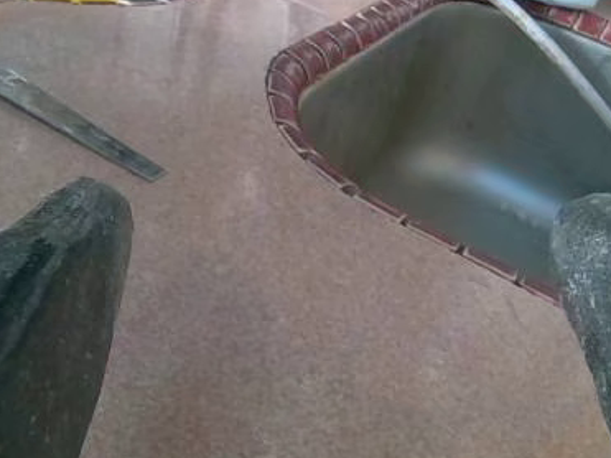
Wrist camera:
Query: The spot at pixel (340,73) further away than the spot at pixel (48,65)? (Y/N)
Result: Y.
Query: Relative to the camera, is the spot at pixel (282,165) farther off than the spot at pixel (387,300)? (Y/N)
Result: Y.
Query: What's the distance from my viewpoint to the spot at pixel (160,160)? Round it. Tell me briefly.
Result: Somewhere near 21cm.
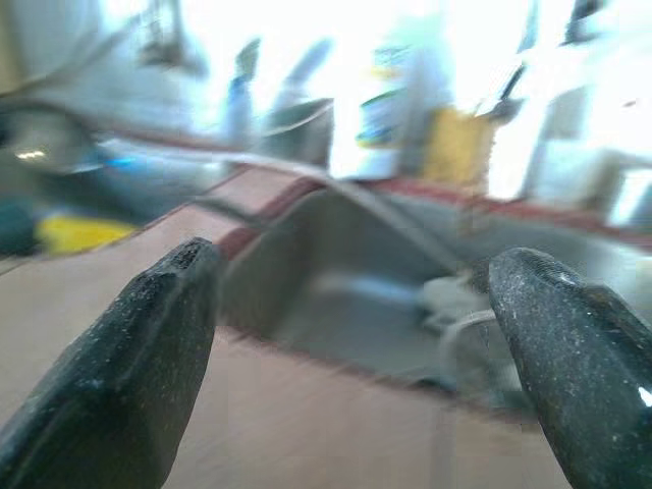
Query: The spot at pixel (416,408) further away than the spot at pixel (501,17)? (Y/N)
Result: N.
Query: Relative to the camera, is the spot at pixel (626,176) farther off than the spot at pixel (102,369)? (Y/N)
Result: Y.
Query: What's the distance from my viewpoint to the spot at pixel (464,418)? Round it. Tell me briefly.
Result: Somewhere near 20cm.
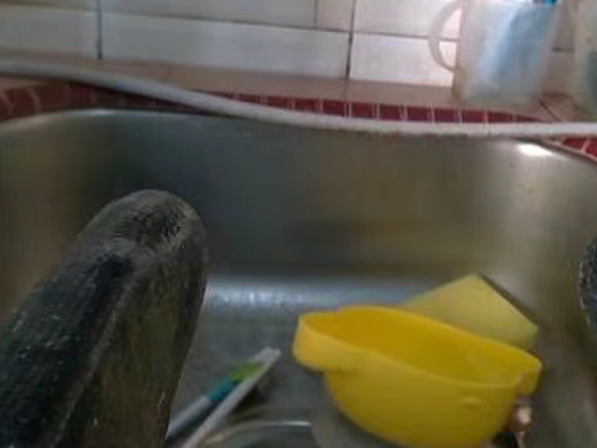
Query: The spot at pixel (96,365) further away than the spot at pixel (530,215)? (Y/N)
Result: N.
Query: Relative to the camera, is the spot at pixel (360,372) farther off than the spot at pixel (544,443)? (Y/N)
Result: N.
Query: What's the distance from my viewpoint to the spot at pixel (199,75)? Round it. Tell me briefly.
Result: Somewhere near 52cm.
